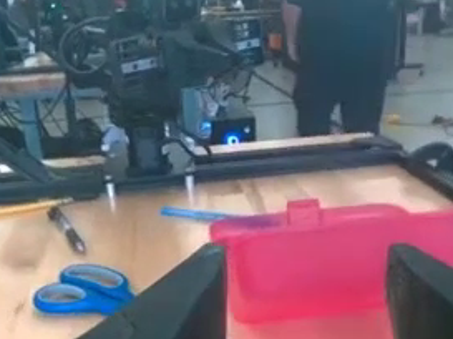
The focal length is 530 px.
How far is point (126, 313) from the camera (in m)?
0.074
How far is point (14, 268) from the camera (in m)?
0.524
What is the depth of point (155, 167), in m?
0.743
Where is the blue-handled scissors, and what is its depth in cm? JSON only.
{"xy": [92, 288], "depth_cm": 46.1}
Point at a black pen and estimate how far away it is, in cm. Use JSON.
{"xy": [55, 216], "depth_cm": 63.9}
